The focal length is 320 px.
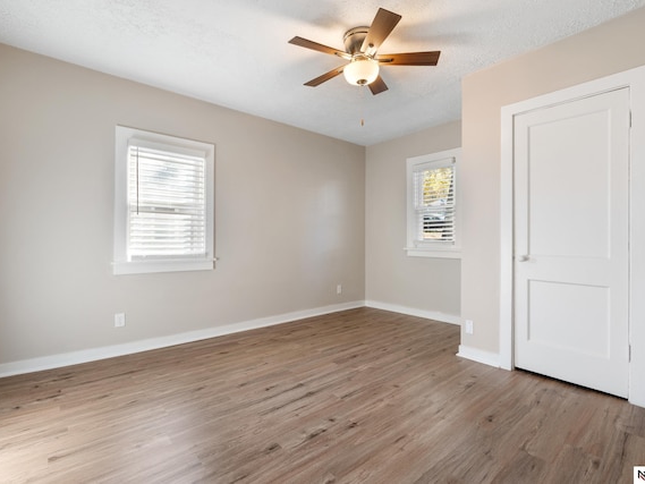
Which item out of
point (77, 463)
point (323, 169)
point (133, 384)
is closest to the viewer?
point (77, 463)

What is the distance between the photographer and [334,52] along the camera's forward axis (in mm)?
2315

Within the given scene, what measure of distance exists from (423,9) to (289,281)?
3449 mm

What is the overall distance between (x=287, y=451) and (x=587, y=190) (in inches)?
109

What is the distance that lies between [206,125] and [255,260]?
5.71 feet

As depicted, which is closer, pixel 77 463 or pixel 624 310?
pixel 77 463

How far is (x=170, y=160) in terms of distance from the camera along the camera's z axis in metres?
3.58

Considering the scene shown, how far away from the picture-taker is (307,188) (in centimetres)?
481

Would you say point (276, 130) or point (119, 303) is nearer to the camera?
point (119, 303)

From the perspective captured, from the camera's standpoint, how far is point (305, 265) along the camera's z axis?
4.78 m

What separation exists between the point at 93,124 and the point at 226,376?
2.68 meters

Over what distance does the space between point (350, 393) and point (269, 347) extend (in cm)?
133

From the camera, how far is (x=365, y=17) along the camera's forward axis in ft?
7.45

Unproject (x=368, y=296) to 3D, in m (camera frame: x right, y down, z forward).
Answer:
(0.82, 0.95, 5.55)

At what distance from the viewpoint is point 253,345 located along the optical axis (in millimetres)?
3563

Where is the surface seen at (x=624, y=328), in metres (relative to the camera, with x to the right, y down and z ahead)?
(2.15, 0.61, 2.18)

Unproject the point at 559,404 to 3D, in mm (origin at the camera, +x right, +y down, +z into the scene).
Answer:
(1665, 1139, 2170)

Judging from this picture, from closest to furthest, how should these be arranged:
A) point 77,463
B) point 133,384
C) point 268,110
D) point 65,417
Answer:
point 77,463
point 65,417
point 133,384
point 268,110

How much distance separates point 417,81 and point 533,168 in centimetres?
141

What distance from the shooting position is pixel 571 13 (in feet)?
7.15

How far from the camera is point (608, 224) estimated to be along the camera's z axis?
2.25 m

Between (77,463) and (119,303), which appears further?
(119,303)

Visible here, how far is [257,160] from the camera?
430 centimetres
